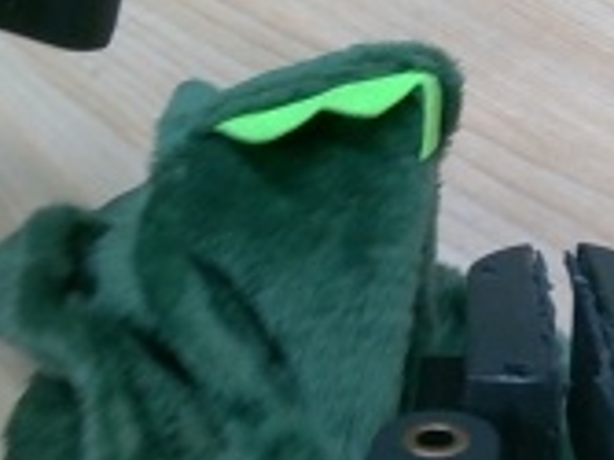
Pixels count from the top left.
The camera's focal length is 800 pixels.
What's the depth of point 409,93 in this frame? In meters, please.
About 0.126 meters.
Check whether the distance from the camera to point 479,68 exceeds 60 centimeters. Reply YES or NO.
NO.
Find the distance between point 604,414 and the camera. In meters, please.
About 0.079 meters.
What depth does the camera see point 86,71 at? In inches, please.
About 14.4 inches.
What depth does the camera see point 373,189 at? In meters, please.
About 0.123 meters.
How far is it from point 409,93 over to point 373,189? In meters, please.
About 0.017 meters.
